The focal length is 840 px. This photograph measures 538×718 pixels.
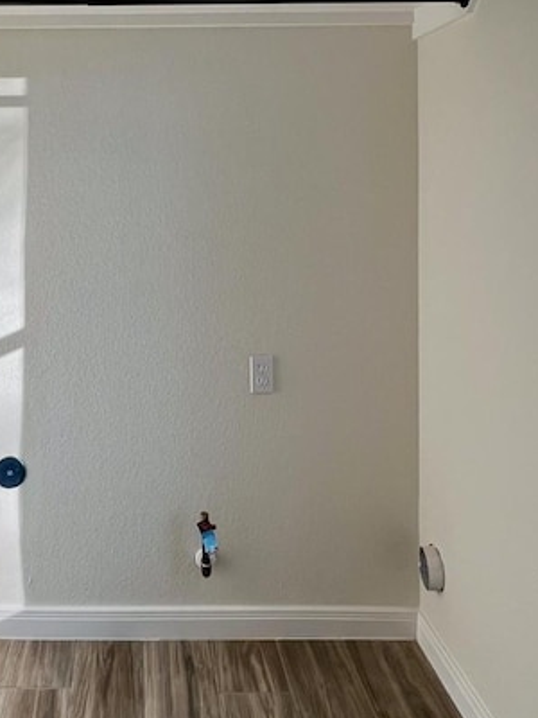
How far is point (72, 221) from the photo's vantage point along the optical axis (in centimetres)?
253

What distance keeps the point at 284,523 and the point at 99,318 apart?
859mm

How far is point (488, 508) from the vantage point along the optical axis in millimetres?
2229

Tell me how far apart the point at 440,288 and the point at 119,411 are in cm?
104

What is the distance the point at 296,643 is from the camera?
9.00ft

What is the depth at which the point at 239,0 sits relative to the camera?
218 centimetres

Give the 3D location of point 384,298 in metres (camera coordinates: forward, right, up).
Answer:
(2.67, 0.35, 0.20)

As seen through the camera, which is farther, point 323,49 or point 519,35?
point 323,49

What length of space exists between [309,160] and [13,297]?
1013mm

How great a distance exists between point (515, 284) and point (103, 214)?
1228mm

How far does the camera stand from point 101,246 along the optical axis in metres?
2.55

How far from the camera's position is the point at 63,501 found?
2.63 metres

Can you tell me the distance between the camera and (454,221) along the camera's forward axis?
2.36 m

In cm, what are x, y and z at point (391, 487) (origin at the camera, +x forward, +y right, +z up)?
(275, 37, -39)

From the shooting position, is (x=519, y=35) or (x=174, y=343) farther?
(x=174, y=343)

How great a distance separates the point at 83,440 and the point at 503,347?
128cm

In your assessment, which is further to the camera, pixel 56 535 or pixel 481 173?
pixel 56 535

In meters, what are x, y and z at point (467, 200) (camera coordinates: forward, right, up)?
(2.26, 0.52, 0.43)

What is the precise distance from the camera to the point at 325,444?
2708mm

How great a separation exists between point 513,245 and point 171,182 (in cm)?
106

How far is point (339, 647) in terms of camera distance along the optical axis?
2.74m
